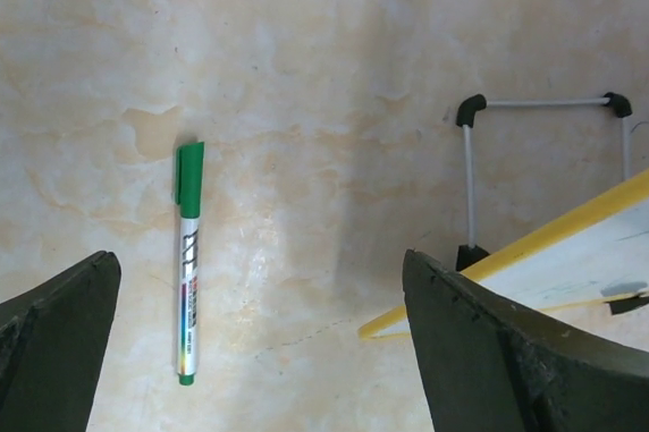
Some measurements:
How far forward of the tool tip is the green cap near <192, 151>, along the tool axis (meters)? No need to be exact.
Something like 0.11 meters.
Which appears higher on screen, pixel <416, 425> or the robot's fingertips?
The robot's fingertips are higher in the shot.
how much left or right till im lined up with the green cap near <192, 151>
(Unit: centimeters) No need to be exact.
About 4 centimeters left, I think.
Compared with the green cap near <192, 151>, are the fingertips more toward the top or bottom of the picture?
The fingertips are closer to the bottom edge than the green cap near <192, 151>.
